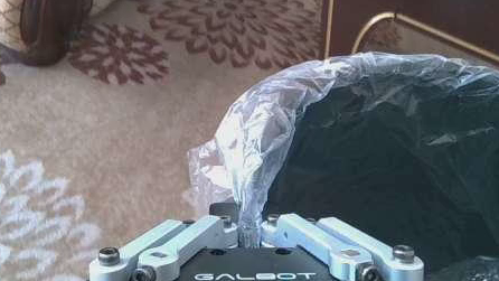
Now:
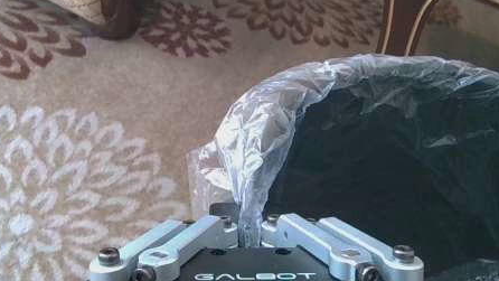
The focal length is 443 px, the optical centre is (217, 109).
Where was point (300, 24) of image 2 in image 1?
[241, 46]
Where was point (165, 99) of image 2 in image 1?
[92, 132]
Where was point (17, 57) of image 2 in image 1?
out of view
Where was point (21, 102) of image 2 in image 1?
out of view
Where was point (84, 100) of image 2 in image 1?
out of view
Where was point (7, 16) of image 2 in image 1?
out of view
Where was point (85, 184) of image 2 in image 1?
out of view
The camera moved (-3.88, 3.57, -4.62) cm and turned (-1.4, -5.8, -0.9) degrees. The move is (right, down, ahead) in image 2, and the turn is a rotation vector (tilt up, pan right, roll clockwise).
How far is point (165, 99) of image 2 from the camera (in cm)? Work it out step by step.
Match in image 1: (92, 132)
Lens distortion: small
Corrected for the turn = (92, 132) rotated by (1.4, 5.8, 0.9) degrees = (139, 119)
Disparity in x = 139 − 165 = -26 px
Pixels from centre = 139 − 217 = -78 px
Depth = (focal length × move right − pixels from centre × move ahead) / disparity = (443 × (-3.88) − (-78) × (-4.62)) / (-26) = (-1718.84 − 360.36) / (-26) = -2079.2 / (-26) = 80.0 cm
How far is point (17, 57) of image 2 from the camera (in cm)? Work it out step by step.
Match in image 1: out of view, so can't triangulate
Depth ≈ 80.4 cm
